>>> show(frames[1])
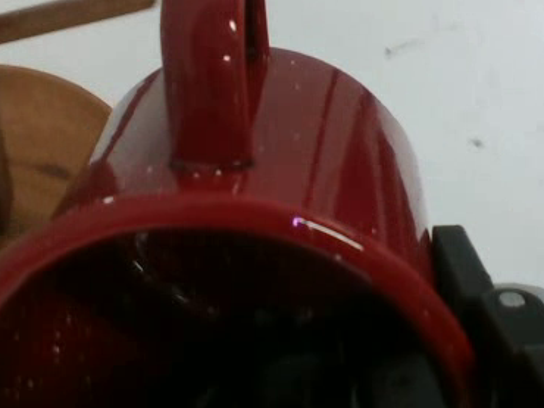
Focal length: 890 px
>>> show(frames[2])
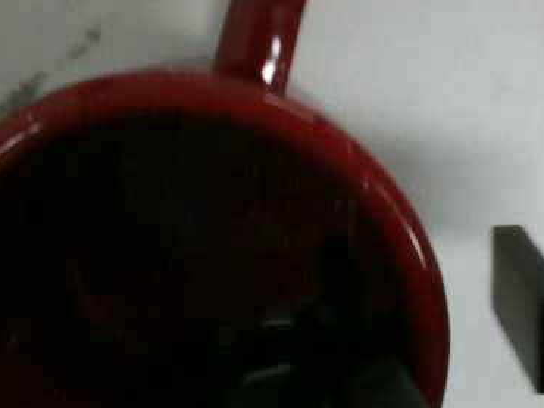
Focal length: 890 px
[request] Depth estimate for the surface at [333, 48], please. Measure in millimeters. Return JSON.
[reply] {"estimate_mm": 224}
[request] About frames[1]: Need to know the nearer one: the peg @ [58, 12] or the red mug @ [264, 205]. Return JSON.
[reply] {"estimate": "red mug"}
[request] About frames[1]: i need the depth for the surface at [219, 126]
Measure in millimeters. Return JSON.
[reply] {"estimate_mm": 137}
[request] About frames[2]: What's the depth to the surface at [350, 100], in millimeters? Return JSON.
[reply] {"estimate_mm": 228}
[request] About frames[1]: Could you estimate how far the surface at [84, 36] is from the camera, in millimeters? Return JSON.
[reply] {"estimate_mm": 477}
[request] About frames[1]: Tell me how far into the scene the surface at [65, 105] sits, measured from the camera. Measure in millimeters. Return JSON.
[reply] {"estimate_mm": 448}
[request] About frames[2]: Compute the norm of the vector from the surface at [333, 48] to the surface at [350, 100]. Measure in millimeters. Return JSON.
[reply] {"estimate_mm": 14}
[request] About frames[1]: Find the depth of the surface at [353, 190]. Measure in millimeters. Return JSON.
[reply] {"estimate_mm": 147}
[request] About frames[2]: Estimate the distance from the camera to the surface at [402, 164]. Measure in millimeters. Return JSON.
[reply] {"estimate_mm": 233}
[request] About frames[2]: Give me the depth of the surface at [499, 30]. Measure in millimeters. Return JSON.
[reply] {"estimate_mm": 224}
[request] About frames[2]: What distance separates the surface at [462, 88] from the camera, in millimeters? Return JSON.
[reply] {"estimate_mm": 228}
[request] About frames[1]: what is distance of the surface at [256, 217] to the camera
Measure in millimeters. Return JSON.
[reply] {"estimate_mm": 129}
